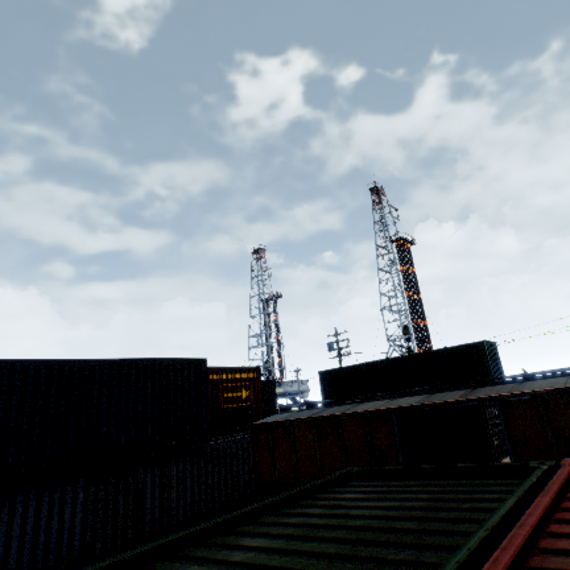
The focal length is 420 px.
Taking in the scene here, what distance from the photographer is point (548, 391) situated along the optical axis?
877cm

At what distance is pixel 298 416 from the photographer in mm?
13313

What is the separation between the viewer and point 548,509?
306cm

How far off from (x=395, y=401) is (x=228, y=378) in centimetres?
1105

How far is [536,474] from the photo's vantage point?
12.9ft

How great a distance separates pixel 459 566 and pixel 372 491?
274 cm

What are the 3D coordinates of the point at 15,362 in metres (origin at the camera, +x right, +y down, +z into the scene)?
(-7.18, 2.07, 12.35)

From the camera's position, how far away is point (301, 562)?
3.06 metres

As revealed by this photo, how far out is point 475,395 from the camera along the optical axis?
32.7 feet

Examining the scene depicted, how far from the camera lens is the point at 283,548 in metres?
3.44

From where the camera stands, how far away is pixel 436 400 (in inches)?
414

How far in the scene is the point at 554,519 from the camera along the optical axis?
307cm

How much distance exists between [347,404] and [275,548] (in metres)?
10.2

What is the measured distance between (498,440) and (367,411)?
46.9 feet

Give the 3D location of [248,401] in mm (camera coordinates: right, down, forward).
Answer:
(-1630, 5751, 21754)

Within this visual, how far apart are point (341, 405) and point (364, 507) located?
9263 mm

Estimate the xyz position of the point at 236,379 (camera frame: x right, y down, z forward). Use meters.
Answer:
(-2.20, 4.62, 21.53)

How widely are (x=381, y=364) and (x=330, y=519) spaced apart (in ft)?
84.3
